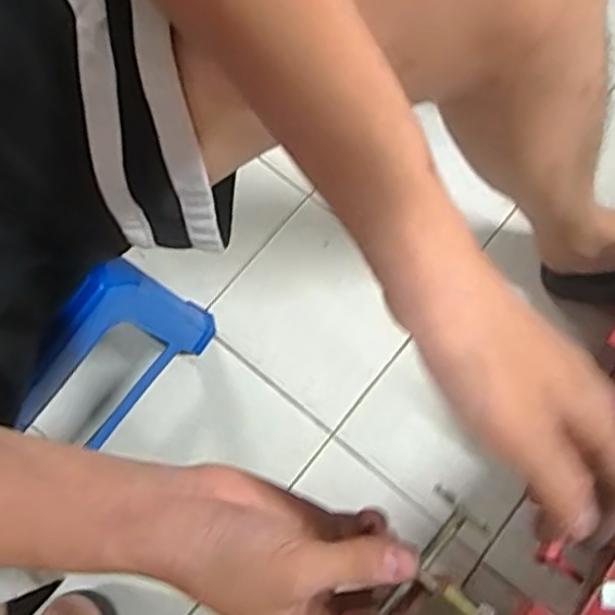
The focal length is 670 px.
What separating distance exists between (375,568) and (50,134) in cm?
29.2

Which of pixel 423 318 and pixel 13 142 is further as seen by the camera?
pixel 13 142

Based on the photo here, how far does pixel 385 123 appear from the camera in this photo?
251 millimetres

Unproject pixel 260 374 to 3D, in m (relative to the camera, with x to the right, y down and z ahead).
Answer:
(-0.053, 0.074, 0.756)

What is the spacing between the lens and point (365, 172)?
0.255 metres

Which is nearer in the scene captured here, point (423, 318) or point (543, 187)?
point (423, 318)

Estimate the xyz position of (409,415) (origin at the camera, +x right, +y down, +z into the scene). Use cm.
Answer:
(11.2, 11.8, 74.1)

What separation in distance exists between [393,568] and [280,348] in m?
0.471

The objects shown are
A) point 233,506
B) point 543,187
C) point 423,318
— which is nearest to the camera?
point 423,318

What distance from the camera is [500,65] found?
13.55 inches

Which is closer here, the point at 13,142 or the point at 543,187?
the point at 13,142

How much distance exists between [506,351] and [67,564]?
21.0cm

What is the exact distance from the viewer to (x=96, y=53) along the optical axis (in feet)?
1.139

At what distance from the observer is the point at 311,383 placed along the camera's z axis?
29.56 inches

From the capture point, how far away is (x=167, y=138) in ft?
1.236

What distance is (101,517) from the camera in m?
0.301

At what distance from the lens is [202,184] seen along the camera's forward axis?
408mm

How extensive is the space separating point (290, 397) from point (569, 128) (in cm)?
41.6

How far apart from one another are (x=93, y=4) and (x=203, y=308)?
0.453 meters

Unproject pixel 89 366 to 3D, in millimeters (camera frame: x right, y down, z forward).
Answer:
(-240, 64, 747)

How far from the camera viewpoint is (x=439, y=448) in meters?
0.726

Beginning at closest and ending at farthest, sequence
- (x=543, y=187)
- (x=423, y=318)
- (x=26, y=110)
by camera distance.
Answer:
1. (x=423, y=318)
2. (x=26, y=110)
3. (x=543, y=187)

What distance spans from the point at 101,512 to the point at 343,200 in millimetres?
174
